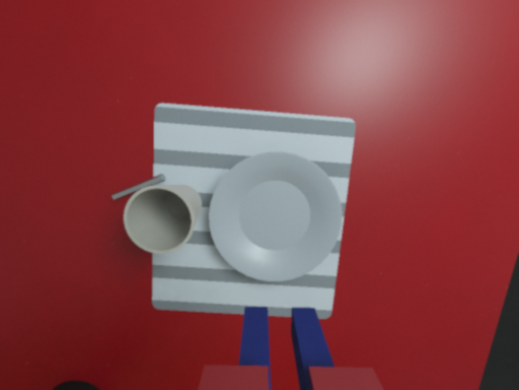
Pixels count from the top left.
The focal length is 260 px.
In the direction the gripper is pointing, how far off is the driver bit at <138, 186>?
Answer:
approx. 0.195 m
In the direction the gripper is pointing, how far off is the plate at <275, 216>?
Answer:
approx. 0.203 m
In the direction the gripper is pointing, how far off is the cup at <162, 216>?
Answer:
approx. 0.182 m
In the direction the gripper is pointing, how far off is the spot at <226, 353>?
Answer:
approx. 0.205 m
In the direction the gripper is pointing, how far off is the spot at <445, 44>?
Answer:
approx. 0.213 m
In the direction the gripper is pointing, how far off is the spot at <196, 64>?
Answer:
approx. 0.206 m
